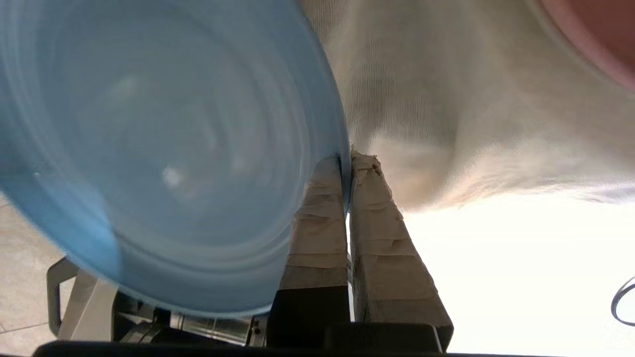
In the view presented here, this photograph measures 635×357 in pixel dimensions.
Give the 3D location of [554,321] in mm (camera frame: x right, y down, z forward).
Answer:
(531, 319, 711)

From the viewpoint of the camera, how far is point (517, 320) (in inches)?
28.22

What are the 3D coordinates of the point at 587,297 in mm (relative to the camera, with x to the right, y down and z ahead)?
(582, 256, 686)

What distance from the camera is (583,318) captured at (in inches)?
27.66

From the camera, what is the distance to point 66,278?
0.542m

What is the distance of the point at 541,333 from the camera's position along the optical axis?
72.4cm

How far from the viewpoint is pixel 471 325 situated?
72.1cm

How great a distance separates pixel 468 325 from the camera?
719 mm

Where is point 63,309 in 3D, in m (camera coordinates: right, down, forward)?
(-0.449, 0.228, 0.556)

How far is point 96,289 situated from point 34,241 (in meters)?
0.476

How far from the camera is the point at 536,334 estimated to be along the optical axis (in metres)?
0.726

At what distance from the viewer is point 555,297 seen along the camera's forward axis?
69.3 centimetres

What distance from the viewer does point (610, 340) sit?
712 mm
